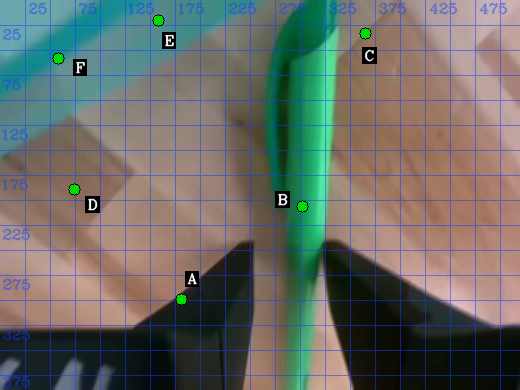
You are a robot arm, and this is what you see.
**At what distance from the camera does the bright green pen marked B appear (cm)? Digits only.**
10.0

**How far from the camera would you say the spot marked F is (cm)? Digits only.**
9.5

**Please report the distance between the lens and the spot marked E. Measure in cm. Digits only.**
9.0

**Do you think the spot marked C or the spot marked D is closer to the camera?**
spot marked C

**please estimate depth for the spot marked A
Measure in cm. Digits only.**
6.8

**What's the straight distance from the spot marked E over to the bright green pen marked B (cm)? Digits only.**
6.2

